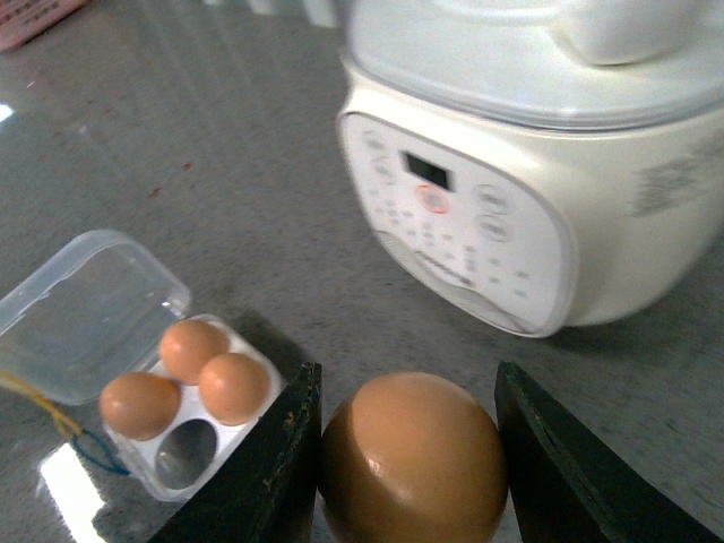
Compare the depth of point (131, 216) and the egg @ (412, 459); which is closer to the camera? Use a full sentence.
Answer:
Of point (131, 216) and the egg @ (412, 459), nearest the camera position is the egg @ (412, 459).
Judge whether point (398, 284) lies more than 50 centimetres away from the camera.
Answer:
no
